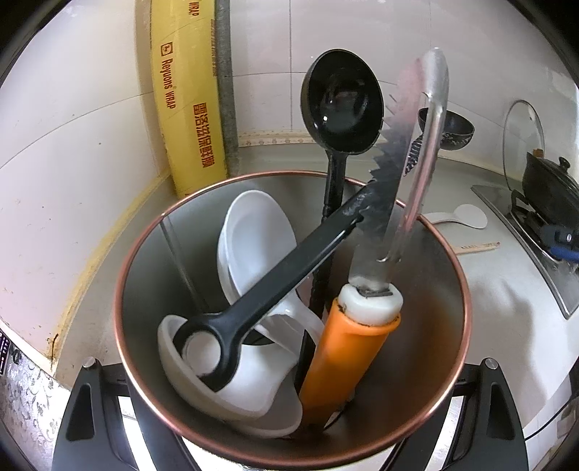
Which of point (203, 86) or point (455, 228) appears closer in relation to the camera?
point (203, 86)

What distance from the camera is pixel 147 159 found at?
10.36 inches

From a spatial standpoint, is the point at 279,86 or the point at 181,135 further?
the point at 279,86

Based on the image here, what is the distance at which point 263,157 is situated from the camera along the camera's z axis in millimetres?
449

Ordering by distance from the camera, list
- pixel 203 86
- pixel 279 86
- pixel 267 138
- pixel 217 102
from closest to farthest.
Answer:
pixel 203 86, pixel 217 102, pixel 279 86, pixel 267 138

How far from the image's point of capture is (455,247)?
0.808ft

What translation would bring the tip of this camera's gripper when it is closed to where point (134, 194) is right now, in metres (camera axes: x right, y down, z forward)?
(-0.212, -0.111, 0.111)

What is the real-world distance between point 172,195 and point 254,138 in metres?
0.21

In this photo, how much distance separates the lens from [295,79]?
0.35 m

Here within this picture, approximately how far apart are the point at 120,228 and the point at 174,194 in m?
0.15

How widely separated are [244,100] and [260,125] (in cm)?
6.8

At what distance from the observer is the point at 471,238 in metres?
0.26

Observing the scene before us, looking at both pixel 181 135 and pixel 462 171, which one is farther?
pixel 462 171

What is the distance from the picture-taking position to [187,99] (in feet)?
0.74

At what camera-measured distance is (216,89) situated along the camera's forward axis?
0.814 feet

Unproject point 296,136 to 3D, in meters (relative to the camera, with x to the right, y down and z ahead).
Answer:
(0.014, -0.241, 0.429)

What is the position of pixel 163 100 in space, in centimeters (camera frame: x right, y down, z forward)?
(-17.3, -20.3, 21.3)

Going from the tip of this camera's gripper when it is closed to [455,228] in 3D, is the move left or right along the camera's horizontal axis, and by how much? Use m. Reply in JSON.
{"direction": "right", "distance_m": 0.263}

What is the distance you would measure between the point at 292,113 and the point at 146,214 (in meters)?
0.35

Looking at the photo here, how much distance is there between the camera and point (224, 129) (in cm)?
32.2

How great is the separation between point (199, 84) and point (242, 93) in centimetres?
16.8

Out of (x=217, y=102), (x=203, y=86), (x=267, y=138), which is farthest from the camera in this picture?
(x=267, y=138)

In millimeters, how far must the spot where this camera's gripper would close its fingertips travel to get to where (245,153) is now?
407

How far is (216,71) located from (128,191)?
217 mm

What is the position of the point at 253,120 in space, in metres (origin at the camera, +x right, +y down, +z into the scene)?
(-0.076, -0.275, 0.408)

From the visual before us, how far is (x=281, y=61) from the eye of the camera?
32.0 cm
